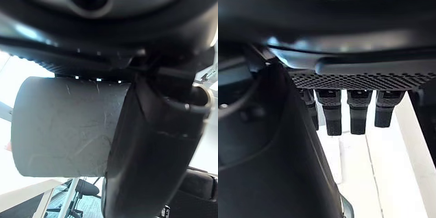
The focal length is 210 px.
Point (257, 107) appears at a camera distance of 0.053 m.
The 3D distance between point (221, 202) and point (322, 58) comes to 0.046 m.
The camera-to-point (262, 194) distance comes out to 0.057 m.
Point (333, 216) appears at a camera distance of 0.073 m.
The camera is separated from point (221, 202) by 0.055 m.
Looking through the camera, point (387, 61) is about 0.060 m away.
